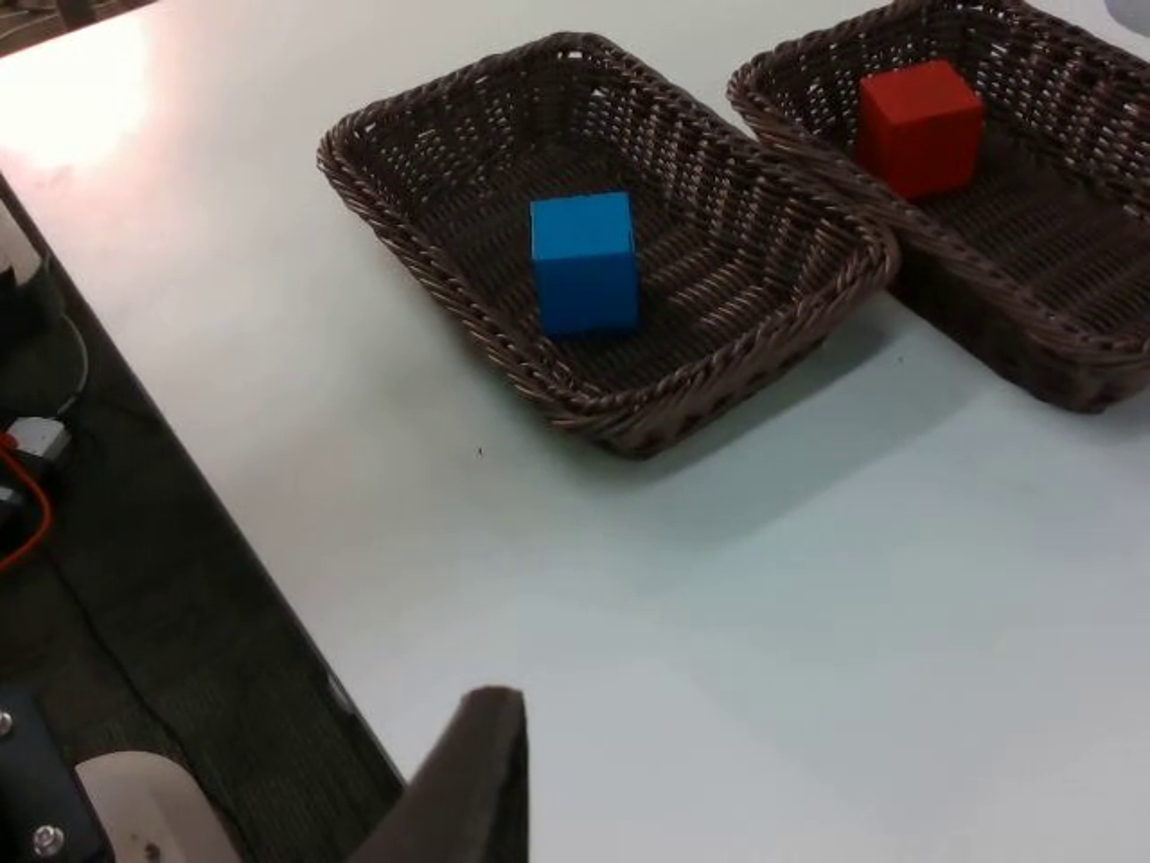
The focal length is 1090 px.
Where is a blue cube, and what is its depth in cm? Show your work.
Position in the image: (584, 265)
Edges: (578, 195), (591, 332)
Apparent size = √((591 − 578)² + (332 − 195)²) = 138 px
True size ≈ 6.9 cm
Distance = focal length × true size ÷ apparent size = 1090 × 6.9 ÷ 138 = 54.5 cm
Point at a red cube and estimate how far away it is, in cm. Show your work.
Position in the image: (920, 126)
Edges: (920, 63), (920, 198)
Apparent size = 198 − 63 = 135 px
True size ≈ 7.1 cm
Distance = focal length × true size ÷ apparent size = 1090 × 7.1 ÷ 135 = 57.3 cm
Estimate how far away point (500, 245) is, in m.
0.617
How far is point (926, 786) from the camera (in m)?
0.402
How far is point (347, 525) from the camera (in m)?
0.504
